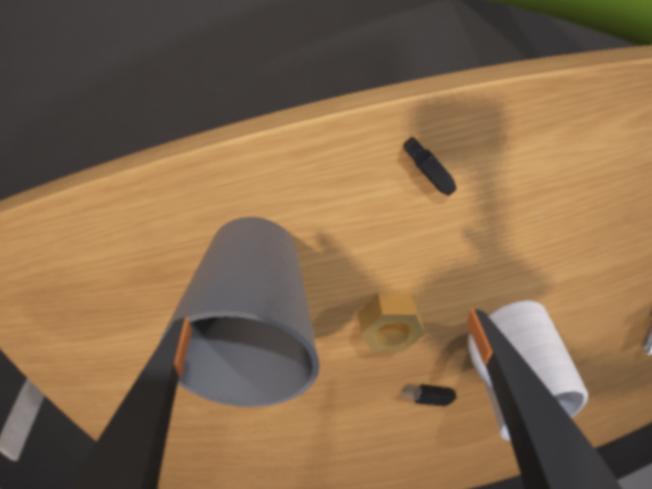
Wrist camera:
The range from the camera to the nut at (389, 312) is 0.261 meters.
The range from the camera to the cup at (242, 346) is 0.227 meters.
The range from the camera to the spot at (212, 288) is 0.174 meters.
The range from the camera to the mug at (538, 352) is 0.253 meters.
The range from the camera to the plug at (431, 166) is 0.208 meters.
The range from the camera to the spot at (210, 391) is 0.201 meters.
